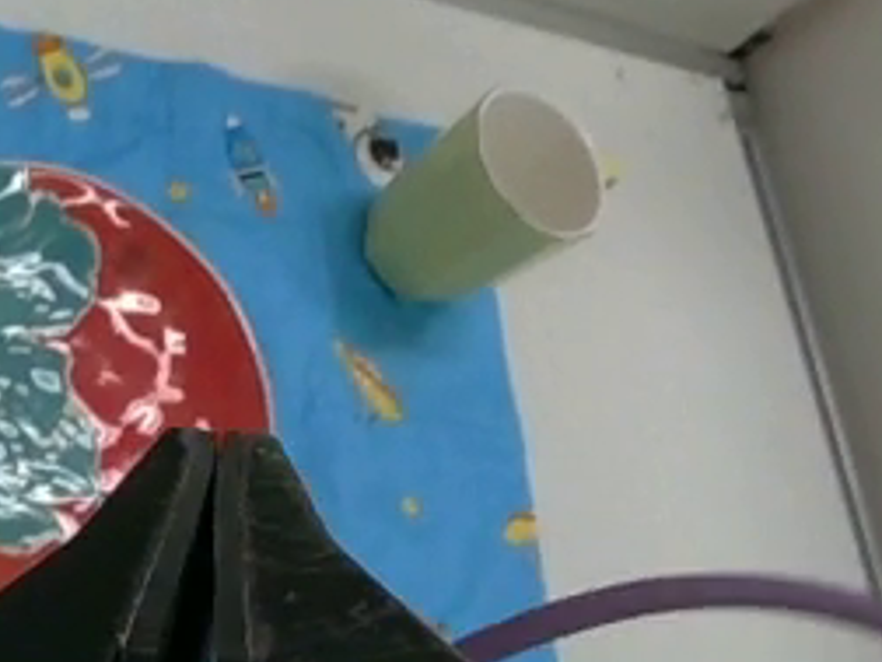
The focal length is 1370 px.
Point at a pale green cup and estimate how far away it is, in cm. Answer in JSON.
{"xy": [509, 183], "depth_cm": 69.0}
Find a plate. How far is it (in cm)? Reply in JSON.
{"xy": [1, 331], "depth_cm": 58.2}
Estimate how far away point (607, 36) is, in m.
0.929
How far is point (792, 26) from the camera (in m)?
1.010
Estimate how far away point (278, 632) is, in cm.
8.8
